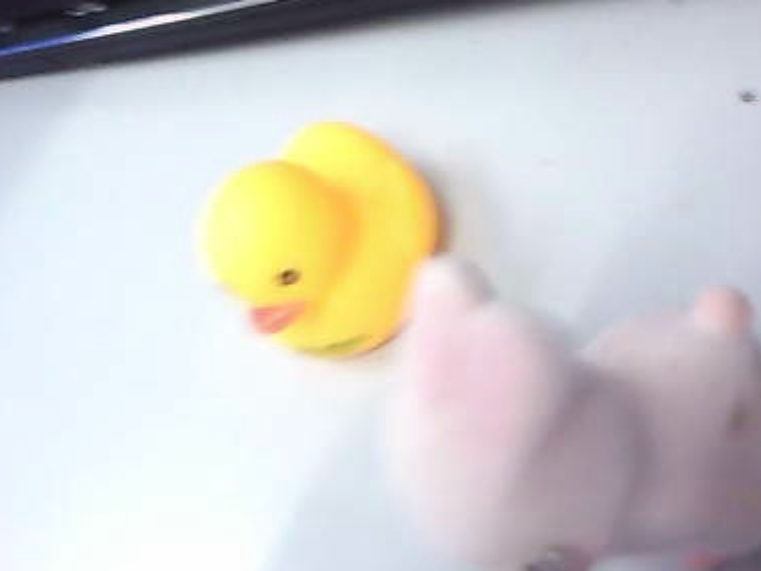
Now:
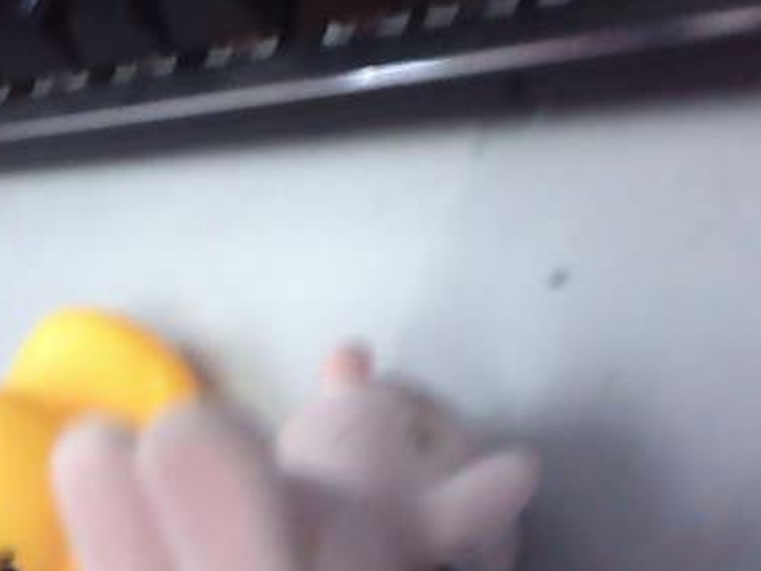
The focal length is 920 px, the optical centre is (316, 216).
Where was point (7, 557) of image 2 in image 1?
[296, 274]
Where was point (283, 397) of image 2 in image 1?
[496, 201]
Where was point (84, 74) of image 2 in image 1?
out of view
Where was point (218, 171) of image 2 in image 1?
[438, 33]
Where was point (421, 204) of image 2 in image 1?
[623, 47]
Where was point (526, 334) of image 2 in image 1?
[716, 141]
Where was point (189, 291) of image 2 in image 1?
[414, 127]
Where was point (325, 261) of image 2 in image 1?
[535, 96]
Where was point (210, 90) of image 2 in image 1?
out of view
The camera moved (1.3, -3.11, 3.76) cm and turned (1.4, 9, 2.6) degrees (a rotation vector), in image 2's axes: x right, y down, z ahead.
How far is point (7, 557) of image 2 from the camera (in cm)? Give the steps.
In image 1: (296, 274)
Lens distortion: small
With the camera's turn undone = (296, 274) rotated by (-1.4, -9, -2.6) degrees = (153, 302)
Parallax in y = 302 - 557 = -255 px
Pixels from centre = 302 - 216 = 86 px
Depth = (focal length × move down - pixels from centre × move ahead) / parallax = (920 × (-3.11) - 86 × 3.76) / (-255) = (-2861.2 - 323.36) / (-255) = -3184.56 / (-255) = 12.5 cm
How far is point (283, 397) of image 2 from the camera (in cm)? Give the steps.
In image 1: (496, 201)
Lens distortion: small
With the camera's turn undone = (496, 201) rotated by (-1.4, -9, -2.6) degrees = (349, 219)
Parallax in y = 219 - 397 = -178 px
Pixels from centre = 219 - 216 = 3 px
Depth = (focal length × move down - pixels from centre × move ahead) / parallax = (920 × (-3.11) - 3 × 3.76) / (-178) = (-2861.2 - 11.28) / (-178) = -2872.48 / (-178) = 16.1 cm
